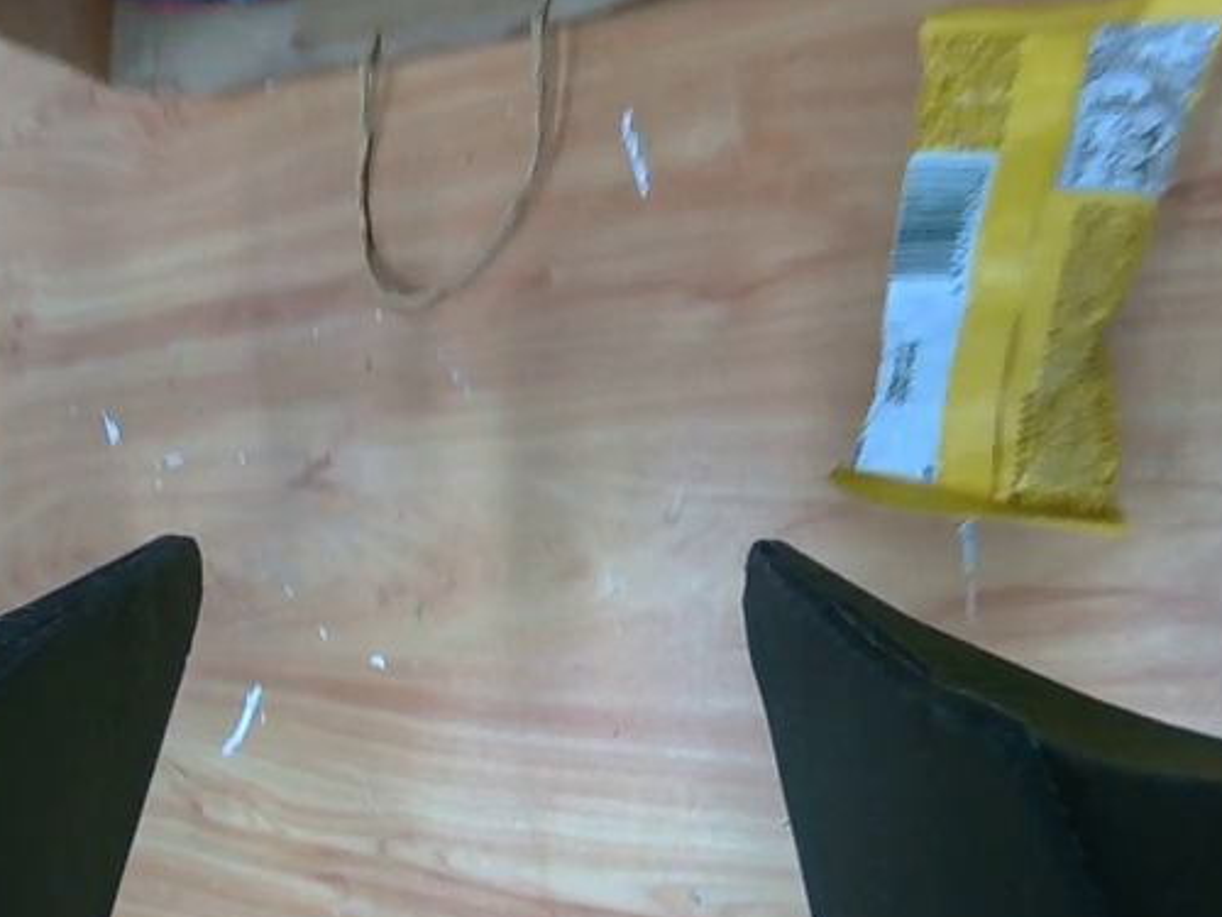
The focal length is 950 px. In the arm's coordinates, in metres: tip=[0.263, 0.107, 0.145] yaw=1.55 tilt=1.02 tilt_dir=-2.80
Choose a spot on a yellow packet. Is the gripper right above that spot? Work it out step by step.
Yellow packet: pixel (1057, 103)
Where the gripper would land: (731, 533)
Error right in the image: about 0.083 m
Error up in the image: about 0.098 m
Image right, in the arm's axes = (cos(yaw), sin(yaw)) = (cos(1.55), sin(1.55)) = (0.021, 1.000)
Image up, in the arm's axes = (-sin(yaw), cos(yaw)) = (-1.000, 0.021)
Move = error right * image right + error up * image up = 0.083 * (0.021, 1.000) + 0.098 * (-1.000, 0.021) = (-0.096, 0.085) m
Target = tip + move = (0.263, 0.107) + (-0.096, 0.085) = (0.167, 0.192) m
Length of the move = sqrt((-0.096)^2 + 0.085^2) = 0.128 m
Lined up (within 0.02 m)? 0.128 >= 0.02, so no
